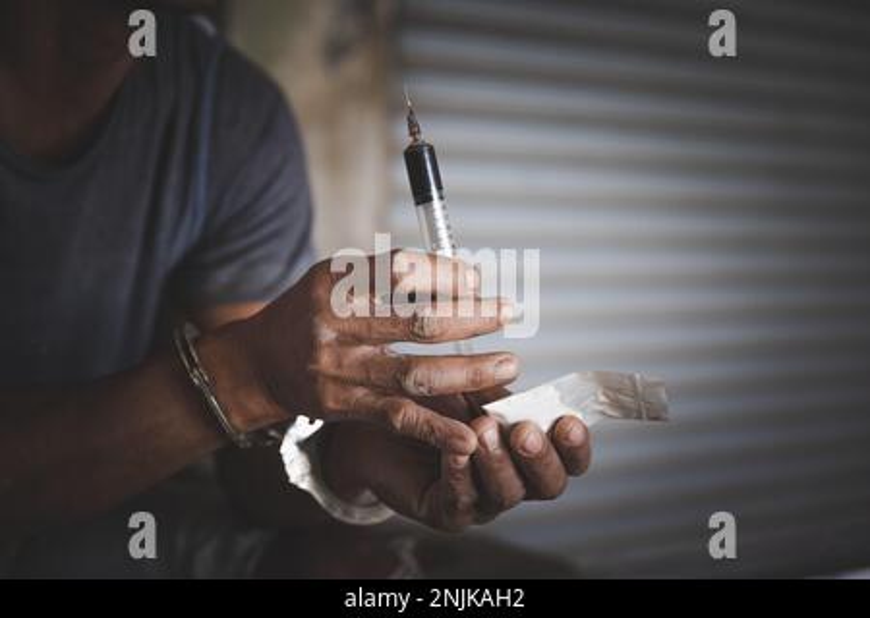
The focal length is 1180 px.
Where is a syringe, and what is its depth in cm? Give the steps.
Position in the image: (430, 197)
Edges: (405, 91), (464, 352)
Size in pixels = √((464 - 405)² + (352 - 91)²) = 268 px
True size ≈ 15.7 cm
Distance from the camera = focal length × true size / size in pixels = 1180 × 15.7 / 268 = 69.1 cm
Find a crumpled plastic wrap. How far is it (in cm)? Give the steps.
Position in the image: (586, 400)
Edges: (484, 408), (666, 393)
Size in pixels = √((666 - 484)² + (408 - 393)²) = 183 px
True size ≈ 10.2 cm
Distance from the camera = focal length × true size / size in pixels = 1180 × 10.2 / 183 = 65.8 cm
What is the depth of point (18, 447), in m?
0.75
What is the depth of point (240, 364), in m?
0.70
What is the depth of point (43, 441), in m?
0.75
